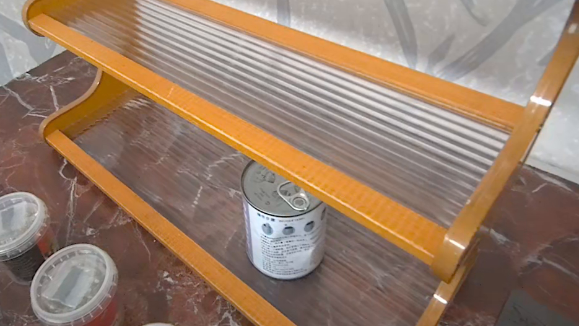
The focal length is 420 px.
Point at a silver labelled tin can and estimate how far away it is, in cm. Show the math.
Location: (285, 213)
Opposite edges: (245, 220), (324, 220)
Size in pixels = 324 - 245 = 79 px
Real size ~ 6.5 cm
Depth = focal length * real size / size in pixels = 420 * 6.5 / 79 = 34.6 cm
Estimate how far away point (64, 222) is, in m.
0.480
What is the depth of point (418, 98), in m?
0.318
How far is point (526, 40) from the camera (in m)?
0.445
